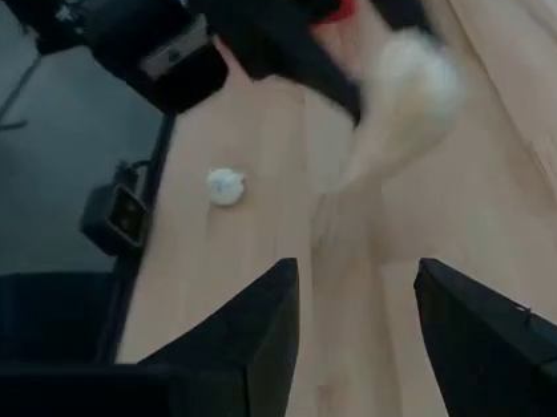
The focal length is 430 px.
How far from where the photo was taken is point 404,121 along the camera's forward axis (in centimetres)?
14.5

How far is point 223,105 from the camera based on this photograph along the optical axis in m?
0.494

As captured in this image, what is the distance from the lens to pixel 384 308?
286 millimetres

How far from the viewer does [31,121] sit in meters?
2.276

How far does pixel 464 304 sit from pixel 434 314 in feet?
0.049

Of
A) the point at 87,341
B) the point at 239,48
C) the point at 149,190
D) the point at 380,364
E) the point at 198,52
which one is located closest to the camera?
the point at 239,48

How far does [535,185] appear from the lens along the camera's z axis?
307 mm

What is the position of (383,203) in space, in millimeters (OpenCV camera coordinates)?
(85, -4, 341)

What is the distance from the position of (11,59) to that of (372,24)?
122.38 inches

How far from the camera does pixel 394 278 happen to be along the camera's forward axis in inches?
11.72

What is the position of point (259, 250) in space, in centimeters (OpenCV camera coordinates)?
(-1.4, 3.3, 35.1)

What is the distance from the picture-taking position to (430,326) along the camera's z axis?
92mm

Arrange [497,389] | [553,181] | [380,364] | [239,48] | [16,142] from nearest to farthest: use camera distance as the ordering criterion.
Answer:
[497,389]
[239,48]
[380,364]
[553,181]
[16,142]

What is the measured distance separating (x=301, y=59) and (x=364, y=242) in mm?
188

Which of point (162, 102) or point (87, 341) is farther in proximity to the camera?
point (87, 341)

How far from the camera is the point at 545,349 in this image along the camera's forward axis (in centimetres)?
5.8

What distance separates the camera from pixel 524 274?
0.883 feet

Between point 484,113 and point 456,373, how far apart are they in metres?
0.344

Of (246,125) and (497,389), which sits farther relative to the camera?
(246,125)

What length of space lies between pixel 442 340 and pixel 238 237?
11.38 inches

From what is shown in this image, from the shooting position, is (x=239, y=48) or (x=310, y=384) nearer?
(x=239, y=48)

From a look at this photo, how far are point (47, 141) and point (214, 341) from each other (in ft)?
7.516

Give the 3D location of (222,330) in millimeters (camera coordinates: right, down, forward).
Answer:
(-9, 19, 69)
